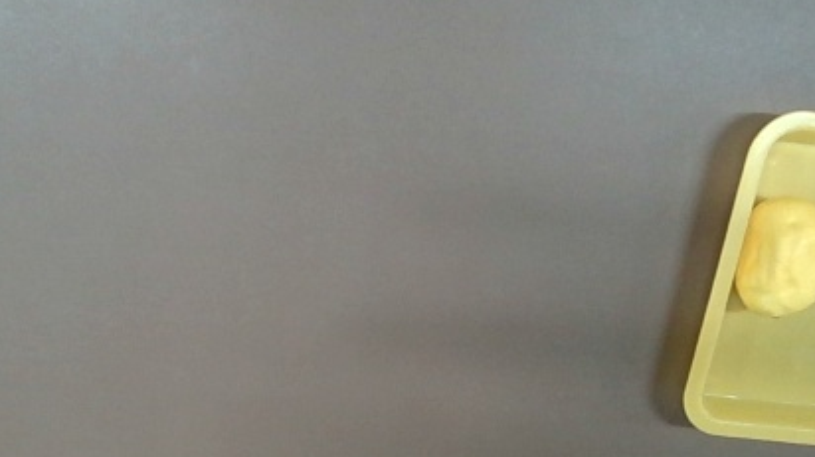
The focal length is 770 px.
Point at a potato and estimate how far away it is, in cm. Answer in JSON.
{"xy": [790, 238], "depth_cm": 56.4}
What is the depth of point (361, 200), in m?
0.60
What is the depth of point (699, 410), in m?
0.63
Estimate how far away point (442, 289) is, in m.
0.62
